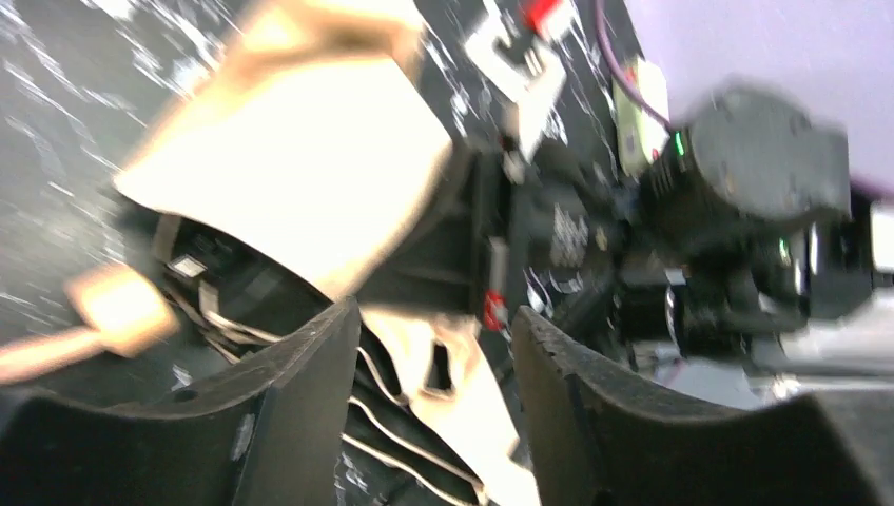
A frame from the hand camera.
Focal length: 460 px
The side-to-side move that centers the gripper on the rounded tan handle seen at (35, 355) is 0.17 metres to the left.
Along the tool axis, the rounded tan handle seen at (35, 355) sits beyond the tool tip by 0.01 metres.
